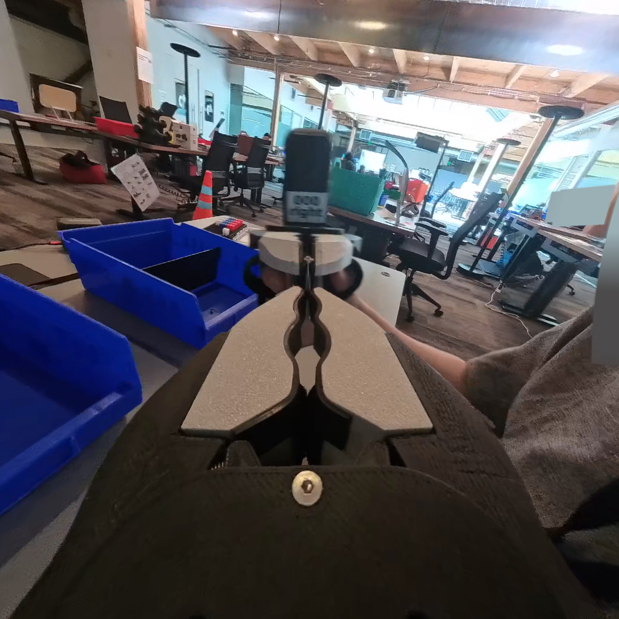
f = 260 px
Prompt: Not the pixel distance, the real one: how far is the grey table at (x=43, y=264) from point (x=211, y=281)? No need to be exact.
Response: I get 31cm.

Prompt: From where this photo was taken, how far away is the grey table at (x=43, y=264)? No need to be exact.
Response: Roughly 50cm.

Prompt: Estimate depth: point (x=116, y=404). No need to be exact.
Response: It's about 25cm away.

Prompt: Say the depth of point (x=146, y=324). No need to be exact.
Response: Around 42cm.

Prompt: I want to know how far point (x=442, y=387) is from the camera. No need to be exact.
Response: It's roughly 7cm from the lens.

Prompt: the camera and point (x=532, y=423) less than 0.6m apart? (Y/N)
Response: Y

